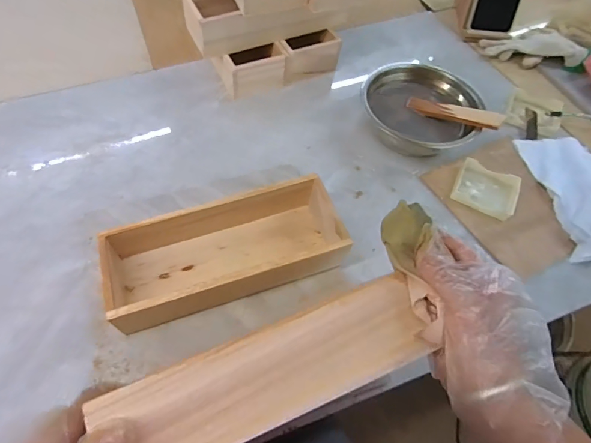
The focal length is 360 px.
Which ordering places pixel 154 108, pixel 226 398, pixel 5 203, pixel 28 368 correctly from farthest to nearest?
pixel 154 108 > pixel 5 203 > pixel 28 368 > pixel 226 398

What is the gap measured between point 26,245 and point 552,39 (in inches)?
36.91

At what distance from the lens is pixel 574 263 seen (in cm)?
51.7

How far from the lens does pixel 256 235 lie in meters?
0.47

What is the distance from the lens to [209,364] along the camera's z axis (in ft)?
0.89

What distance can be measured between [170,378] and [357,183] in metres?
0.38

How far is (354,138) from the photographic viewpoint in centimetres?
57.4

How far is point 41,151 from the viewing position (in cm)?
50.3

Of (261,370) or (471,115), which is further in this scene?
(471,115)

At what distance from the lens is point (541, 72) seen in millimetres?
710

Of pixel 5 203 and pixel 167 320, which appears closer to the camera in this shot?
pixel 167 320

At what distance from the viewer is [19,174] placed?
47.9 centimetres

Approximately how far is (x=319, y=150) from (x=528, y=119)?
34.7cm

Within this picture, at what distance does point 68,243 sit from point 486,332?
46.3cm

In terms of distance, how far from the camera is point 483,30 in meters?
0.73

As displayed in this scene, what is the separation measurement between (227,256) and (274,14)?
379 mm

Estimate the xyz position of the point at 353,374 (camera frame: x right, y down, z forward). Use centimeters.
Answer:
(4.0, 11.4, 28.8)

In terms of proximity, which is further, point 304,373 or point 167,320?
point 167,320

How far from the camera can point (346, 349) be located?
294 millimetres

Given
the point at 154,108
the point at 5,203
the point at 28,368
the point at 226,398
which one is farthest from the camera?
the point at 154,108

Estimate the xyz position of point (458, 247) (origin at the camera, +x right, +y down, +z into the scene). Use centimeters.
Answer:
(12.4, 1.9, 30.3)

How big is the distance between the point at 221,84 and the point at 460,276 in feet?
1.63

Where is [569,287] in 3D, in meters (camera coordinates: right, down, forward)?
(0.334, 0.078, 0.506)
